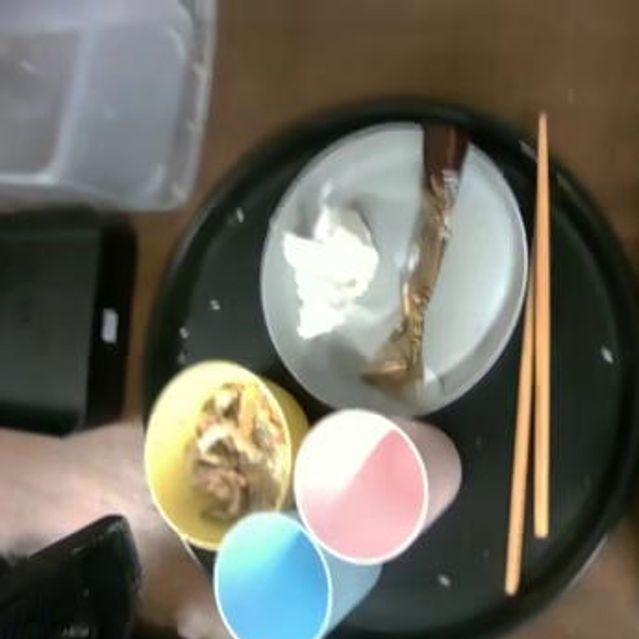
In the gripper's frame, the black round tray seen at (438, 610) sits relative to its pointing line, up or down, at 24 centimetres down.
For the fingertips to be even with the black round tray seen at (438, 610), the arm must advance 19 centimetres.
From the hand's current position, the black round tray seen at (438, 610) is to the right.
